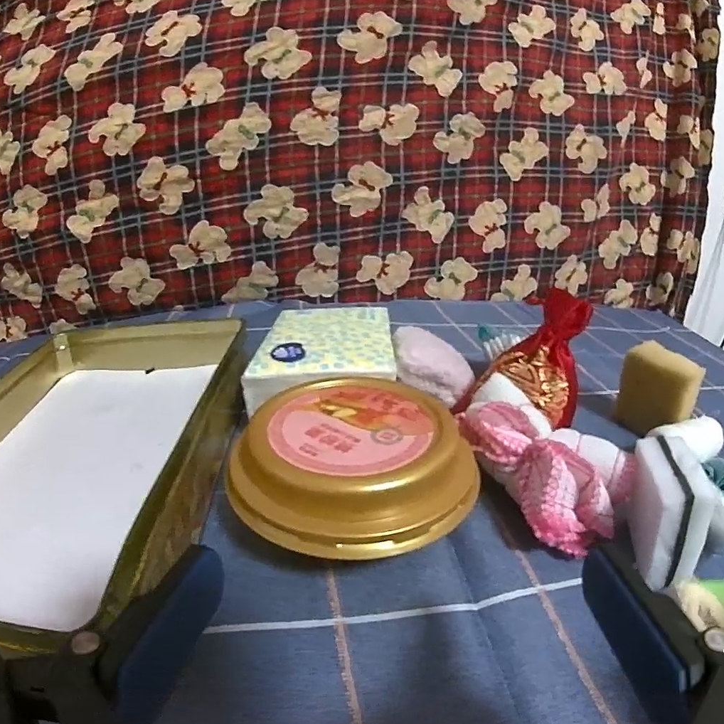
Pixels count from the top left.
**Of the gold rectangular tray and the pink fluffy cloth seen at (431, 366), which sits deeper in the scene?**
pink fluffy cloth

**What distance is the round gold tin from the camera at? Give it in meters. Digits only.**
0.166

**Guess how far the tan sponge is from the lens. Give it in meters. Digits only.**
0.275

